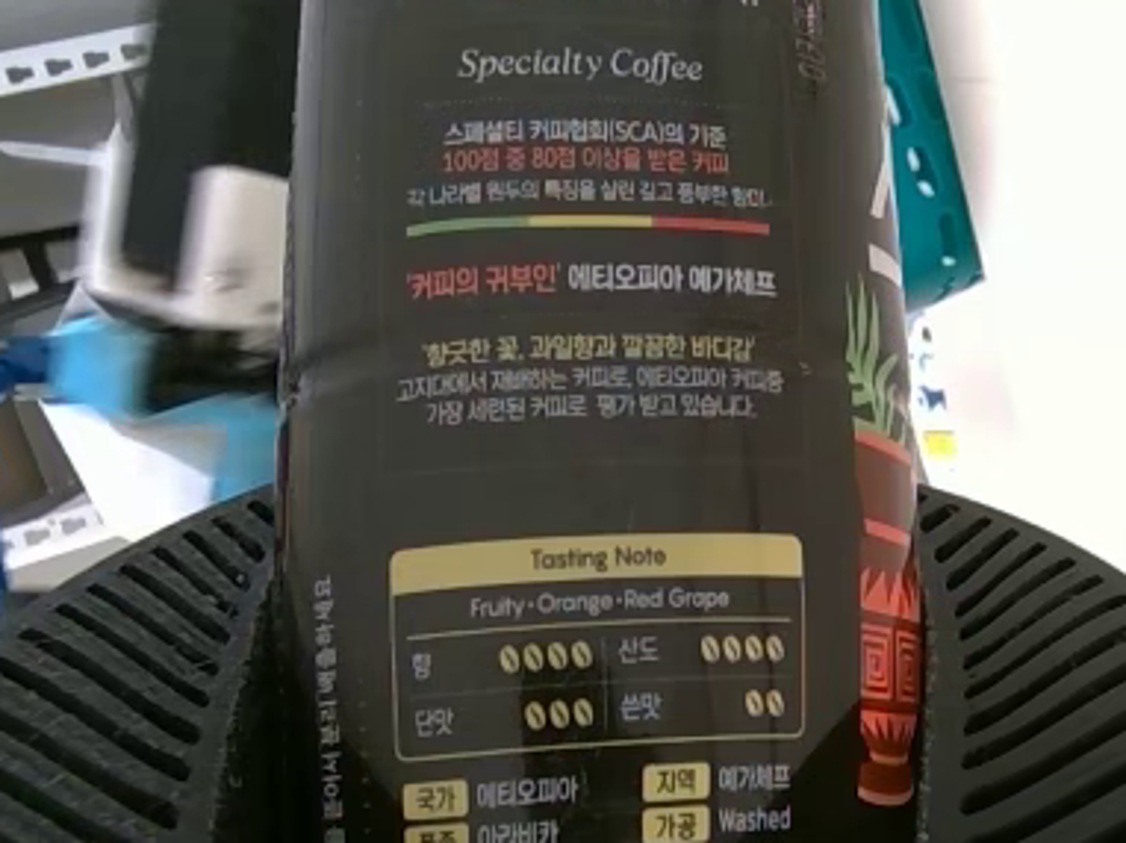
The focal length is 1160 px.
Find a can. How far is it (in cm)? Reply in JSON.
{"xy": [602, 599], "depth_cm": 8.8}
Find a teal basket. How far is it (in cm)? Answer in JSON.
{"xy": [929, 201], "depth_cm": 51.5}
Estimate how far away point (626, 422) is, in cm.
9.0
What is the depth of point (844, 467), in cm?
9.5
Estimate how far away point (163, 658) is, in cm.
9.0
